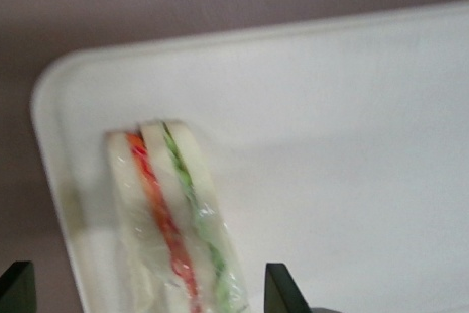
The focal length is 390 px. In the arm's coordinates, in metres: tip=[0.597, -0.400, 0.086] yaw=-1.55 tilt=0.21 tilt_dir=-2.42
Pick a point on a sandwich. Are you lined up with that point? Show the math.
Sandwich: pixel (174, 244)
Where the gripper would land: (146, 215)
Gap right in the image ≈ 0.014 m
Gap up in the image ≈ -0.011 m
Image right, in the arm's axes = (cos(yaw), sin(yaw)) = (cos(-1.55), sin(-1.55)) = (0.021, -1.000)
Image up, in the arm's axes = (-sin(yaw), cos(yaw)) = (1.000, 0.021)
Move = gap right × image right + gap up × image up = 0.014 × (0.021, -1.000) + (-0.011) × (1.000, 0.021) = (-0.011, -0.014) m
Target = tip + move = (0.597, -0.400) + (-0.011, -0.014) = (0.586, -0.414) m
Distance to move = √((-0.011)² + (-0.014)²) = 0.018 m
Lined up (within 0.02 m)? 0.018 < 0.02, so yes
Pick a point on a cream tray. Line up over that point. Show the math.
Cream tray: pixel (361, 147)
Where the gripper would land: (146, 215)
Gap right in the image ≈ 0.145 m
Gap up in the image ≈ 0.014 m
Image right, in the arm's axes = (cos(yaw), sin(yaw)) = (cos(-1.55), sin(-1.55)) = (0.021, -1.000)
Image up, in the arm's axes = (-sin(yaw), cos(yaw)) = (1.000, 0.021)
Move = gap right × image right + gap up × image up = 0.145 × (0.021, -1.000) + 0.014 × (1.000, 0.021) = (0.017, -0.145) m
Target = tip + move = (0.597, -0.400) + (0.017, -0.145) = (0.614, -0.545) m
Distance to move = √(0.017² + (-0.145)²) = 0.146 m
Lined up before moving (within 0.02 m)? 0.146 ≥ 0.02, so no
